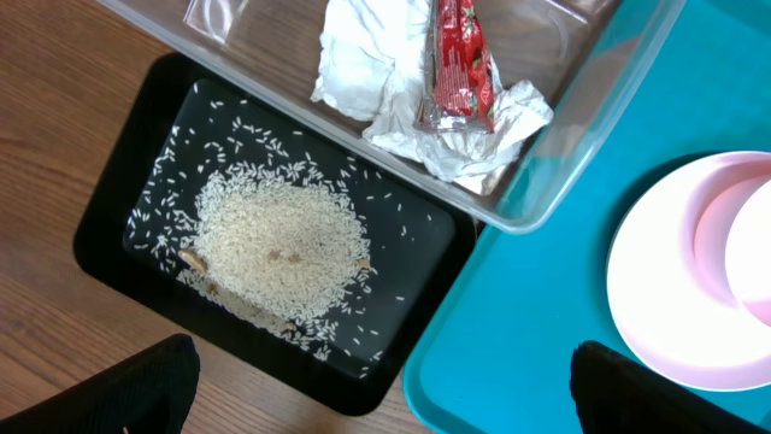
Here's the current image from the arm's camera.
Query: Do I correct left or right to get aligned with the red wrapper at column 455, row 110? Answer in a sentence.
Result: To grasp the red wrapper at column 455, row 110, the jaws have to slide right.
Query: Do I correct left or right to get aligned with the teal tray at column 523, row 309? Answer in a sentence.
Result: To grasp the teal tray at column 523, row 309, the jaws have to slide right.
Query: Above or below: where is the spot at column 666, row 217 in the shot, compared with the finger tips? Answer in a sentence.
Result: The spot at column 666, row 217 appears above the finger tips in the shot.
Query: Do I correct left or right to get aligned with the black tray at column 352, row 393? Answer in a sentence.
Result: To grasp the black tray at column 352, row 393, the jaws have to slide left.
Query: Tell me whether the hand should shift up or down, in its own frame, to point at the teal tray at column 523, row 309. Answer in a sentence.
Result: In the gripper's frame, pointing straight at the teal tray at column 523, row 309 requires the gripper to move down.
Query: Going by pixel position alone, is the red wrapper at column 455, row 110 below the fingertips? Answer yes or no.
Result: No.
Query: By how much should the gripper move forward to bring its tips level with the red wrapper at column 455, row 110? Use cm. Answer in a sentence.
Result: The along-axis distance from the fingertips to the red wrapper at column 455, row 110 works out to 19.9 cm.
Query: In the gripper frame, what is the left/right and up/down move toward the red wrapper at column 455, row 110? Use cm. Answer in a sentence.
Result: To line the gripper up with the red wrapper at column 455, row 110 in its own frame, it should move 4.7 cm right and 2.1 cm up.
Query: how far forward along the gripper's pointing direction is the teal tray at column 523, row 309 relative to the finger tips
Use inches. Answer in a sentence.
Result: The fingertips would draw level with the teal tray at column 523, row 309 after a forward move of 7.5 in.
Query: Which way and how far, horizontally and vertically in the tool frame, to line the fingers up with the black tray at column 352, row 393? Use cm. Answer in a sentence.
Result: The sideways and vertical offset from the gripper's axis to the black tray at column 352, row 393 is 2.9 cm left and 20.3 cm down.
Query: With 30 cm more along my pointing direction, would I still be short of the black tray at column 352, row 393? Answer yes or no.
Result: No.
